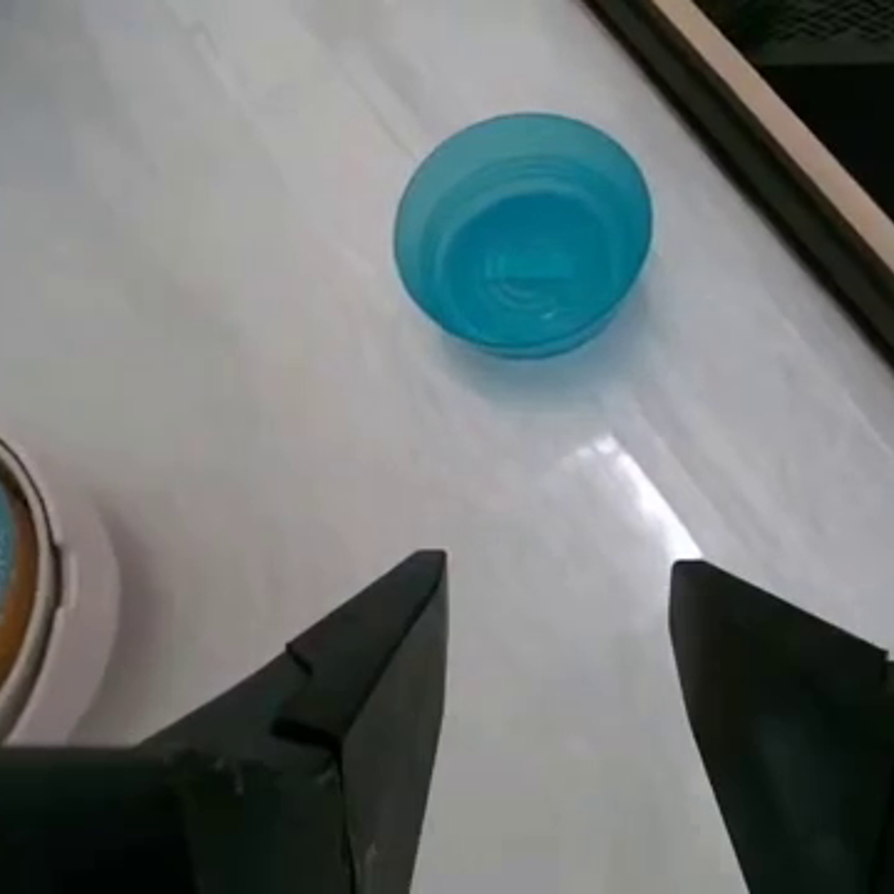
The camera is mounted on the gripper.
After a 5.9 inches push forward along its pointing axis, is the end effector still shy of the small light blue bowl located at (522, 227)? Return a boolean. True
